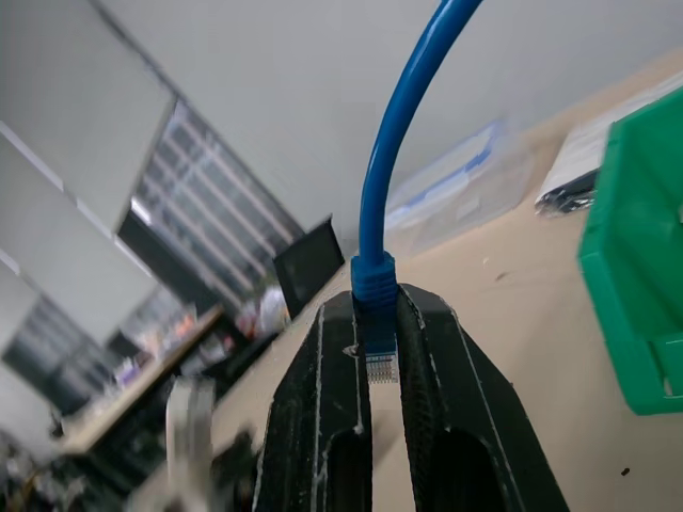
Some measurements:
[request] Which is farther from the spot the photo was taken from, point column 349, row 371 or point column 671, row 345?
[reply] point column 671, row 345
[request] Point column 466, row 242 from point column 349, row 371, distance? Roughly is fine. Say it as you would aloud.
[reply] forty-three centimetres
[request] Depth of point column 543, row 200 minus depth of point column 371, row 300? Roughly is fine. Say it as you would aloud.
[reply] twenty-seven centimetres
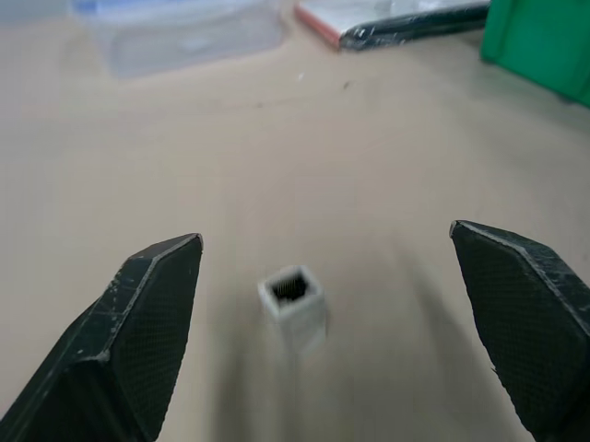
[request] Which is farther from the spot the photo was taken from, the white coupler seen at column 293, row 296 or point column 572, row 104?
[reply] point column 572, row 104
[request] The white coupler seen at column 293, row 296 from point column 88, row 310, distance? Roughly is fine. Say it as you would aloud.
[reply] eight centimetres
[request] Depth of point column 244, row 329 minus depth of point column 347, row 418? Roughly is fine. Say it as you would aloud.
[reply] three centimetres
